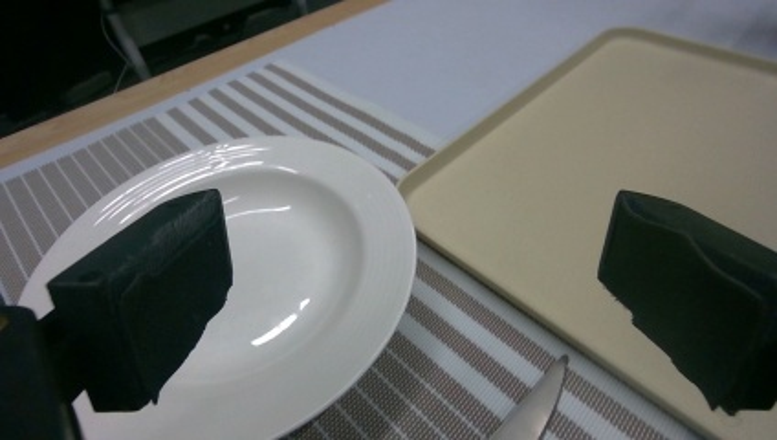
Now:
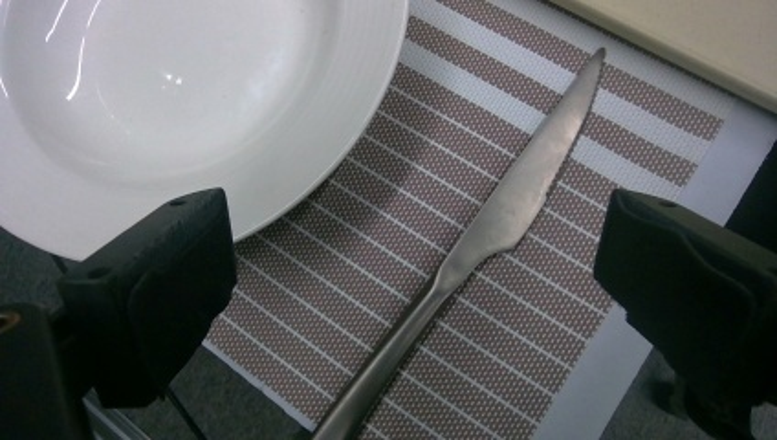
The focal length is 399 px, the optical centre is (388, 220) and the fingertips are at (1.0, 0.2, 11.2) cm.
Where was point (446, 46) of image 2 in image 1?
[437, 326]
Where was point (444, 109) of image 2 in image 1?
[428, 378]
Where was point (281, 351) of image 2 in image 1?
out of view
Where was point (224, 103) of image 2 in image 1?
[248, 331]
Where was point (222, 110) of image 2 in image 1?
[244, 336]
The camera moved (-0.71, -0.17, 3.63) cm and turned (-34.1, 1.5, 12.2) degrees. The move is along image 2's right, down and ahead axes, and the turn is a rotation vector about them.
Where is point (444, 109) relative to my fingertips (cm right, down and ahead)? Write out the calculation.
In image 1: (428, 378)
Lens distortion: small
With the camera's turn undone = (428, 378) rotated by (34.1, -1.5, -12.2) degrees = (422, 123)
Disparity in x = 422 - 444 = -22 px
Pixels from centre = 422 - 388 = 34 px
Depth = (focal length * move right - pixels from centre * move ahead) / disparity = (399 * (-0.71) - 34 * 3.63) / (-22) = (-283.29 - 123.42) / (-22) = -406.71 / (-22) = 18.5 cm
Right of the camera = (x - centre x) * depth / focal length = (444 - 388) * 18.5 / 399 = 2.6 cm
Down from the camera = (y - centre y) * depth / focal length = (109 - 220) * 18.5 / 399 = -5.1 cm
Offset = (right, down, depth) - fingertips = (2.6, -5.1, 18.5) - (1.0, 0.2, 11.2) = (1.6, -5.3, 7.3) cm
Is that point where the fingertips would close? no
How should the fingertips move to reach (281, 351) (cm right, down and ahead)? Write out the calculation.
In image 1: out of view, so can't triangulate
Estimated depth: about 17.6 cm
Right of the camera = (x - centre x) * depth / focal length = (281 - 388) * 17.6 / 399 = -4.7 cm
Down from the camera = (y - centre y) * depth / focal length = (351 - 220) * 17.6 / 399 = 5.8 cm
Offset = (right, down, depth) - fingertips = (-4.7, 5.8, 17.6) - (1.0, 0.2, 11.2) = (-5.7, 5.6, 6.4) cm
Is that point where the fingertips would close? no
